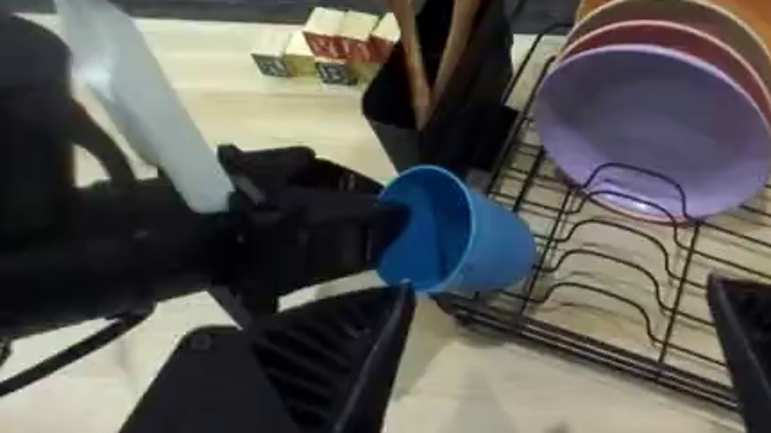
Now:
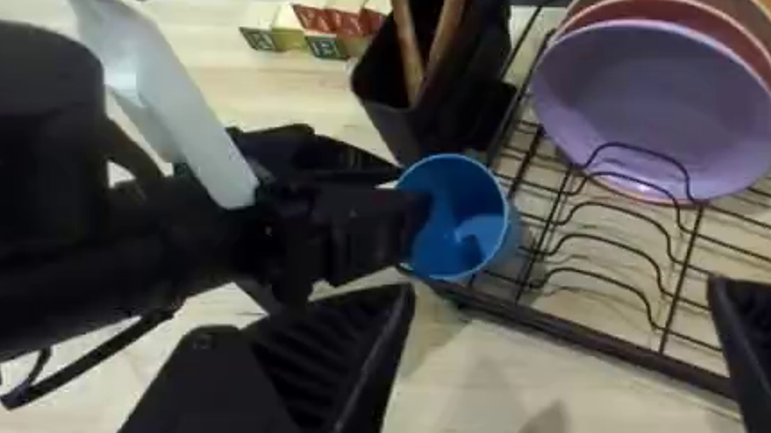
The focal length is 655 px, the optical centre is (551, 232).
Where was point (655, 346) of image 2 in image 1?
[655, 357]
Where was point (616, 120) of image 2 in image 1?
[615, 142]
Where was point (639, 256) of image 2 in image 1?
[638, 272]
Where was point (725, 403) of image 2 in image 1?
[726, 415]
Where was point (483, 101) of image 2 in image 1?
[487, 124]
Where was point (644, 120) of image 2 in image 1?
[642, 141]
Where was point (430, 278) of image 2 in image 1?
[432, 292]
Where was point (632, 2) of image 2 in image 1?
[629, 28]
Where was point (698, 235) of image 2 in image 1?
[695, 251]
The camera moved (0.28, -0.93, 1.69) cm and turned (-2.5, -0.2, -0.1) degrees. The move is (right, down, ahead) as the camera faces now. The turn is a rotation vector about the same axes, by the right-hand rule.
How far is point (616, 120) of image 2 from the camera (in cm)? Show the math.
Same point in image 1: (615, 142)
Lens distortion: small
Corrected for the turn = (615, 142) rotated by (2.5, 0.2, 0.1) degrees = (618, 113)
Disparity in y = 113 - 120 = -7 px, too small to triangulate
Depth ~ 48.8 cm
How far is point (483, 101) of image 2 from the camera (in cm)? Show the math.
Same point in image 1: (487, 124)
Lens distortion: small
Corrected for the turn = (487, 124) rotated by (2.5, 0.2, 0.1) degrees = (489, 94)
Disparity in y = 94 - 101 = -7 px, too small to triangulate
Depth ~ 52.5 cm
